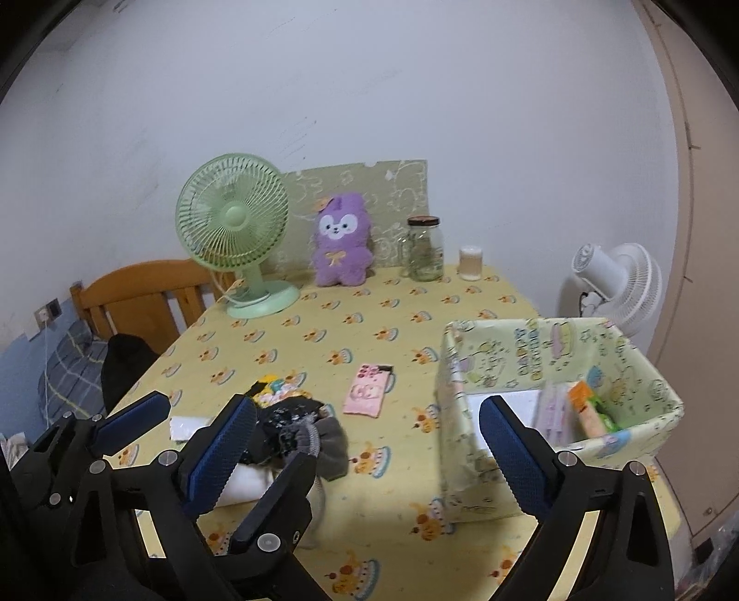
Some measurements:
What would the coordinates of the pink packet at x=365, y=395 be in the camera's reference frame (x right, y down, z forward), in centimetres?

(-0.2, 8.7, 31.5)

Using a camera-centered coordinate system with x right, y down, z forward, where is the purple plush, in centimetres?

(-5.5, -13.5, 62.3)

